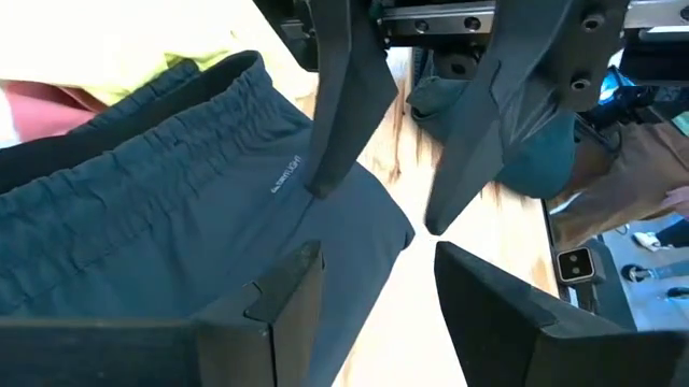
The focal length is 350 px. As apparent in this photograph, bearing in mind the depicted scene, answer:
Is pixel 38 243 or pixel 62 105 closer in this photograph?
pixel 38 243

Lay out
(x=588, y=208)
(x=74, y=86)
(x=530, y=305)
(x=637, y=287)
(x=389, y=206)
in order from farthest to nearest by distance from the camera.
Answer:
(x=637, y=287) > (x=588, y=208) > (x=389, y=206) > (x=74, y=86) > (x=530, y=305)

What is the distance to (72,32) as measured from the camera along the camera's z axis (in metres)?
0.210

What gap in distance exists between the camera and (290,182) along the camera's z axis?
0.858 ft

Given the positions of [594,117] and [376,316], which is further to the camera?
[594,117]

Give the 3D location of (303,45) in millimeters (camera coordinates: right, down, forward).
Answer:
(-23, -78, 177)

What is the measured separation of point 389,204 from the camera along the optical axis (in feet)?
0.997

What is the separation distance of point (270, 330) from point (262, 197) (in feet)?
0.633

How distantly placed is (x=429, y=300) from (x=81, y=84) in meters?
0.334

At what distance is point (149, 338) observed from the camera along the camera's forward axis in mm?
34

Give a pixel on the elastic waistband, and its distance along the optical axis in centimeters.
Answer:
(162,140), 20.9 centimeters

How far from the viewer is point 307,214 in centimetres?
25.3

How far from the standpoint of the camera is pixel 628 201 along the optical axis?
1097mm

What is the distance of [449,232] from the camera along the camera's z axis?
1.354 ft

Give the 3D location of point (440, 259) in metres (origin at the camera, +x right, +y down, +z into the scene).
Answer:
(0.026, 0.017, 0.097)

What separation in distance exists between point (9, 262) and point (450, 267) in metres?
0.173

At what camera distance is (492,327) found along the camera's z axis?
0.231 ft
